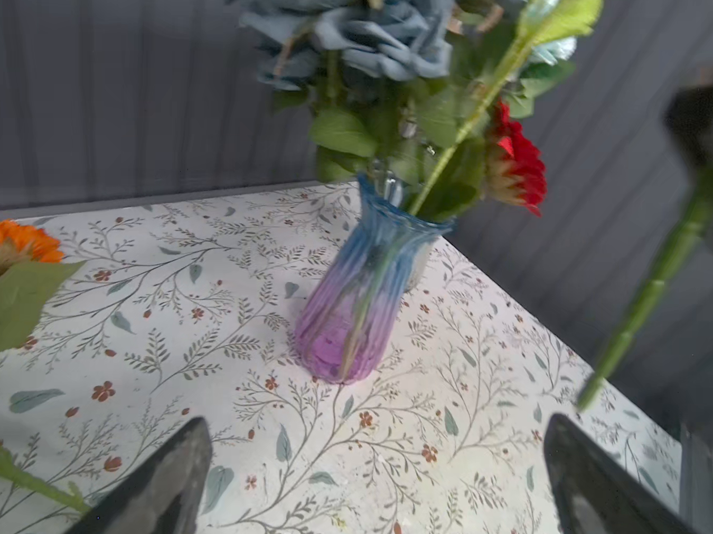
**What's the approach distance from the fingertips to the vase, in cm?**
That'd be 21.8 centimeters.

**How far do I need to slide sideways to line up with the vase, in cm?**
1.4 centimeters to the left to line up with the vase.

